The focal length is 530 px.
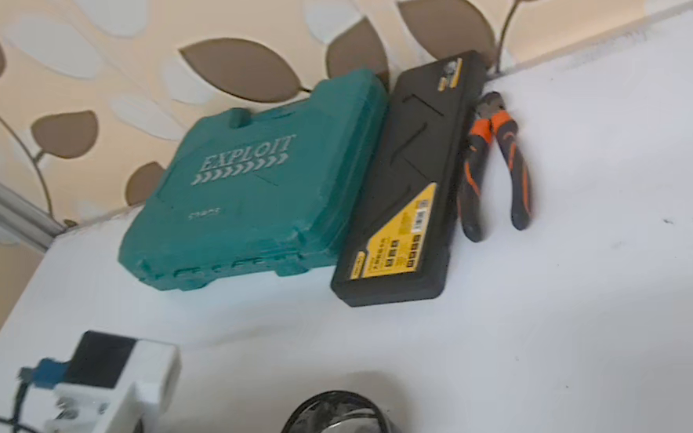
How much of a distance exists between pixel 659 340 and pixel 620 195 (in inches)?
4.53

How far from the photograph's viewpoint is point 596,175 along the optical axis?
373 mm

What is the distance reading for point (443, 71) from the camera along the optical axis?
20.65 inches

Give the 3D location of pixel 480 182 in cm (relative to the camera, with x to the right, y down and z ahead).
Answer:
(11.3, -2.7, 43.1)

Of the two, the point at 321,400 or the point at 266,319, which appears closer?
the point at 321,400

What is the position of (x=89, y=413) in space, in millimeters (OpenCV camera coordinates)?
(-132, 101, 317)

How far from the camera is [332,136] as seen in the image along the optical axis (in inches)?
19.75

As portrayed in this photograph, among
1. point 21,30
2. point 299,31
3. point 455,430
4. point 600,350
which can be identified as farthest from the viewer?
point 21,30

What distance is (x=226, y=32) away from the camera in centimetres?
58.6

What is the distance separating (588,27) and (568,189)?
0.609 feet

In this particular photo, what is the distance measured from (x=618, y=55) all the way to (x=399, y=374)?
1.051 feet

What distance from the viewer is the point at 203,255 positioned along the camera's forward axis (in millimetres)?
518

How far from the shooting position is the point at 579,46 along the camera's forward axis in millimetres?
483

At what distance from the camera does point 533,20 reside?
1.609 ft

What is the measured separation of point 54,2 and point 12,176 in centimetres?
28.7

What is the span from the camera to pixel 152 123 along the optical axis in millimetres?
694

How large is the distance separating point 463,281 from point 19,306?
2.065 ft

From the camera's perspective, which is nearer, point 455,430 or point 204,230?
point 455,430

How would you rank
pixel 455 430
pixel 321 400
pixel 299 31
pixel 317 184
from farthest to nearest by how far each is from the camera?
pixel 299 31, pixel 317 184, pixel 321 400, pixel 455 430

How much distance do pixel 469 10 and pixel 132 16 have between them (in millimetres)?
325

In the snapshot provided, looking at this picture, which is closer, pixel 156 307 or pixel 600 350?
pixel 600 350

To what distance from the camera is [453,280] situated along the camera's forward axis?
392 mm

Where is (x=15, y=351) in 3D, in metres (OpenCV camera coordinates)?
(-0.366, 0.151, 0.714)
